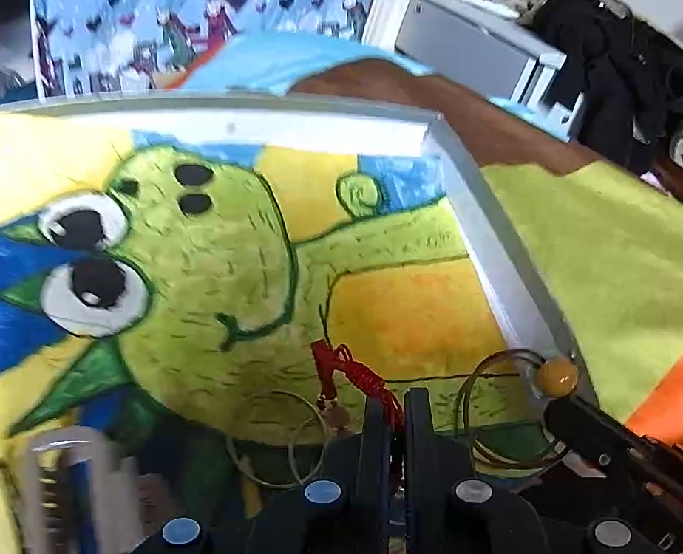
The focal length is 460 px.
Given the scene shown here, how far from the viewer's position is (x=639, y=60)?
0.619 meters

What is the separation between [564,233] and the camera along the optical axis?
331 mm

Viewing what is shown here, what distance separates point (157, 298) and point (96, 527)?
0.371ft

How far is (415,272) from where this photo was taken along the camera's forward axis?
0.887 ft

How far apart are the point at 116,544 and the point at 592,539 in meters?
0.138

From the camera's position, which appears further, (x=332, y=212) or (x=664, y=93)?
(x=664, y=93)

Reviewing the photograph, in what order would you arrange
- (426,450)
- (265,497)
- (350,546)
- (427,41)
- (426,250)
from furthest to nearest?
1. (427,41)
2. (426,250)
3. (265,497)
4. (426,450)
5. (350,546)

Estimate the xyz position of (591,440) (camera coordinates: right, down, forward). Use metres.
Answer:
(0.098, 0.066, 0.152)

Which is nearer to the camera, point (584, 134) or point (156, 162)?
point (156, 162)

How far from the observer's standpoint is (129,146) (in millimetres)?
240

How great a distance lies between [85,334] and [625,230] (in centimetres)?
43.5

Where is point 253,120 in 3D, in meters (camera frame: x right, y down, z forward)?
(-0.057, -0.098, 0.272)

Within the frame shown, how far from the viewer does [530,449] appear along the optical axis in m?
0.224

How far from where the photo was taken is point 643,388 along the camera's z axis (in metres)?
0.261

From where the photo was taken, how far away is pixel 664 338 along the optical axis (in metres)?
0.277

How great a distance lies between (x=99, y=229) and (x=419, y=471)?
20.1 cm

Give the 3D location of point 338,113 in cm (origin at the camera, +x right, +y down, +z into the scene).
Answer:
(-0.3, -11.0, 29.3)

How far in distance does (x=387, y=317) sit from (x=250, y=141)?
141mm

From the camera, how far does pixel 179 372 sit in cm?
19.1

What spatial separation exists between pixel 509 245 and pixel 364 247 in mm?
95

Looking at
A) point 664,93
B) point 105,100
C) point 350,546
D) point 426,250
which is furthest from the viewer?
point 664,93

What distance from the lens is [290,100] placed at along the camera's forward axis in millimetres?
276

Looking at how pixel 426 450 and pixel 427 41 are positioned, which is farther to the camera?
pixel 427 41
